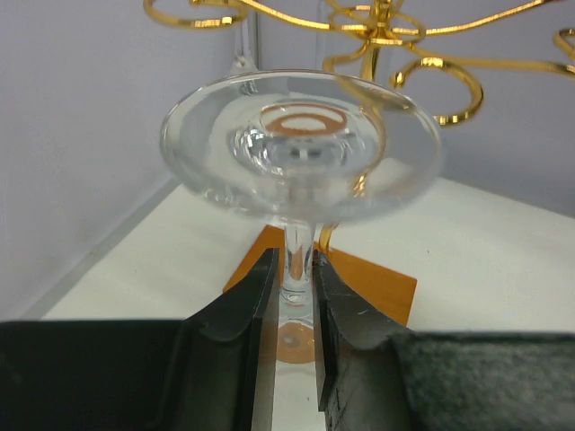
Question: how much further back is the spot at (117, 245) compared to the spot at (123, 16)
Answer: 6.7 centimeters

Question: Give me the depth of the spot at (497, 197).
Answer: 58.1 centimeters

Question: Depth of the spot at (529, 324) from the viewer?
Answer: 42.6 centimeters

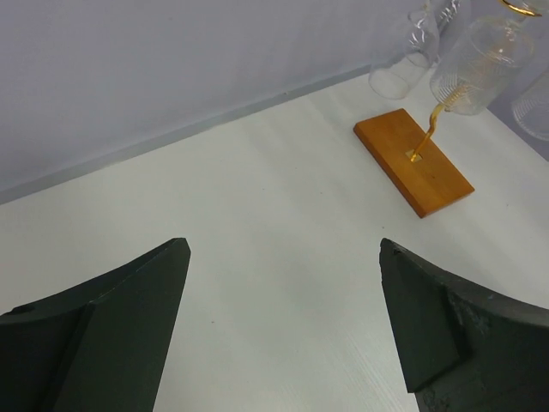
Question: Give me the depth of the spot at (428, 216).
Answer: 56.5 centimeters

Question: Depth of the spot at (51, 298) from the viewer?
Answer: 8.4 centimeters

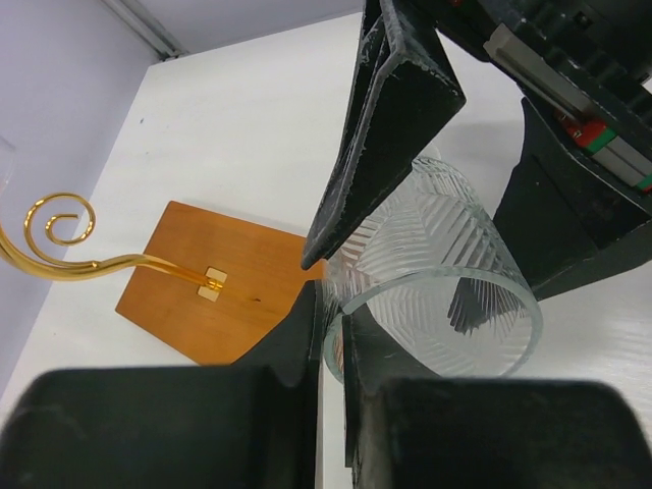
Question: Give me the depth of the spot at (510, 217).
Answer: 16.2 centimeters

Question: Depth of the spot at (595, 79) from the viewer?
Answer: 9.3 centimeters

